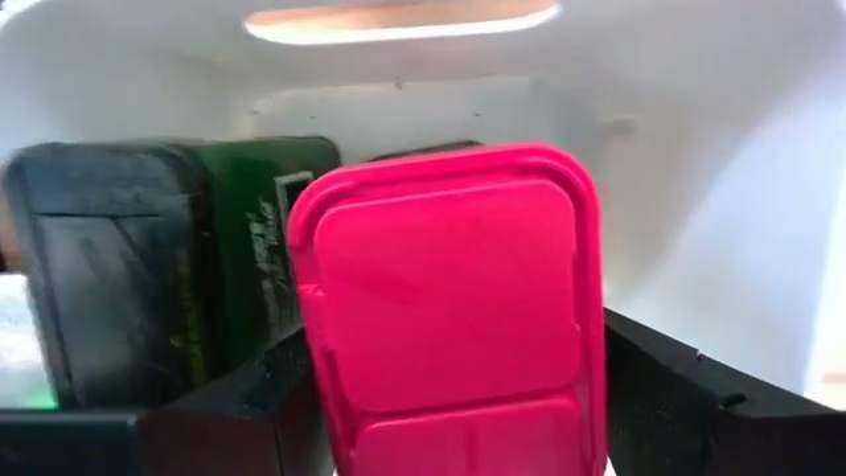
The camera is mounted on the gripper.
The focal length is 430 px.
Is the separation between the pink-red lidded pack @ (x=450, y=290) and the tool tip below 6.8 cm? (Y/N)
Y.
